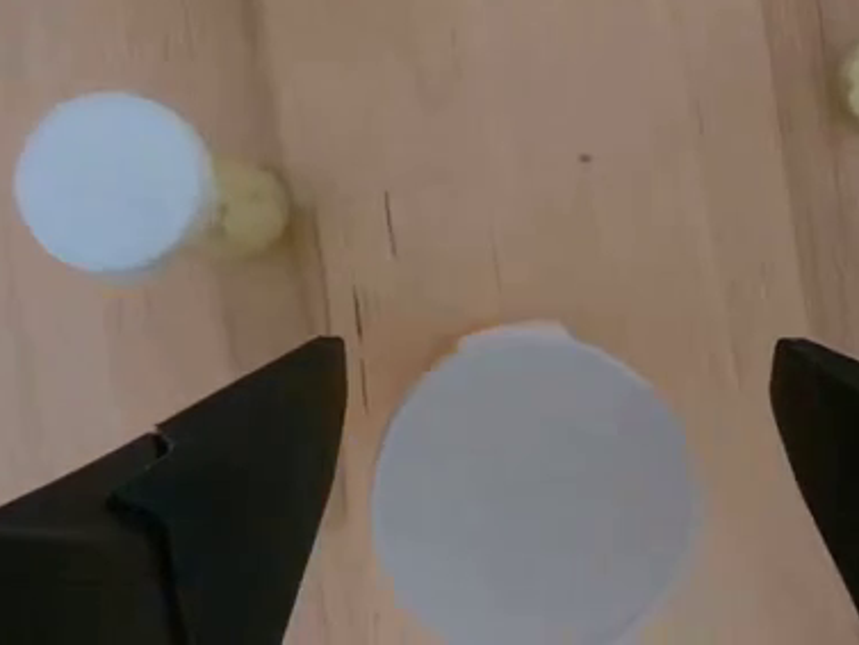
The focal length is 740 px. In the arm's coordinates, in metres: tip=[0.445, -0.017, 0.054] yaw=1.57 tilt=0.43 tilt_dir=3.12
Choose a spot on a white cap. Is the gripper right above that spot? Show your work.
White cap: pixel (532, 488)
Going straight down, the gripper lands at: (571, 367)
Gap right in the image ≈ -0.006 m
Gap up in the image ≈ -0.015 m
Image right, in the arm's axes = (cos(yaw), sin(yaw)) = (cos(1.57), sin(1.57)) = (0.001, 1.000)
Image up, in the arm's axes = (-sin(yaw), cos(yaw)) = (-1.000, 0.001)
Move = gap right * image right + gap up * image up = -0.006 * (0.001, 1.000) + (-0.015) * (-1.000, 0.001) = (0.015, -0.006) m
New position = tip + move = (0.445, -0.017) + (0.015, -0.006) = (0.460, -0.023) m
Length of the move = sqrt(0.015^2 + (-0.006)^2) = 0.016 m
Lined up (within 0.02 m)? 0.016 < 0.02, so yes
